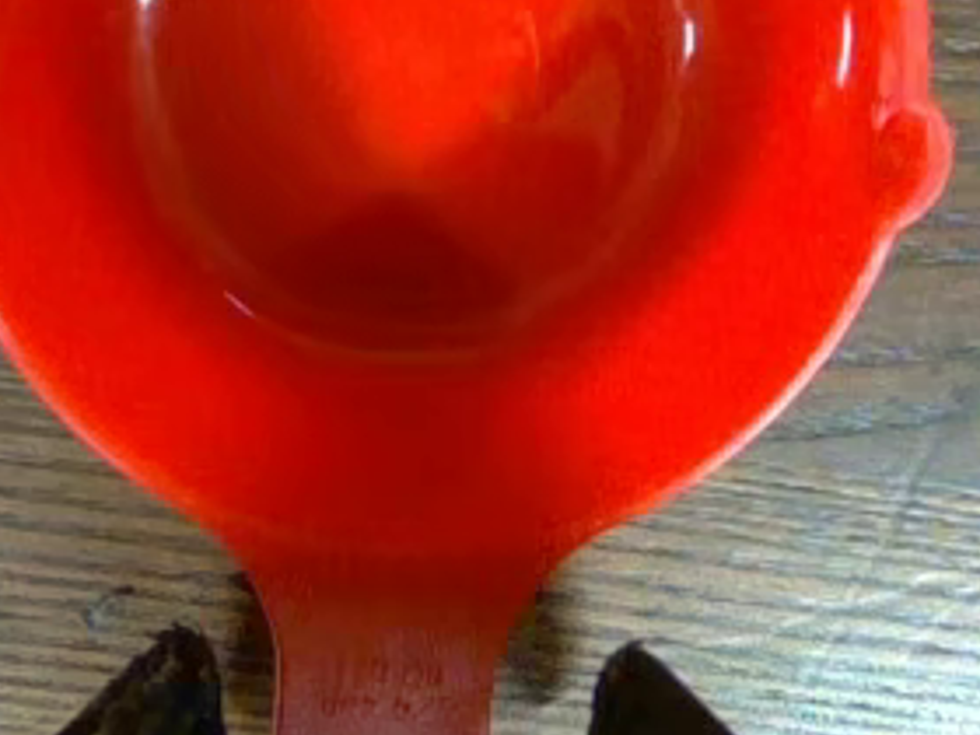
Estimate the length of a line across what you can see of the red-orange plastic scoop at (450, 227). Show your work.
Actual span ≈ 5.8 cm
Opposite edges: (59, 405), (923, 14)
Span in pixels = √((923 - 59)² + (405 - 14)²) = 948 px
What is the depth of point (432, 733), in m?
0.084
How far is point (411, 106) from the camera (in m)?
0.091
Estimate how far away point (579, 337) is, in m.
0.092
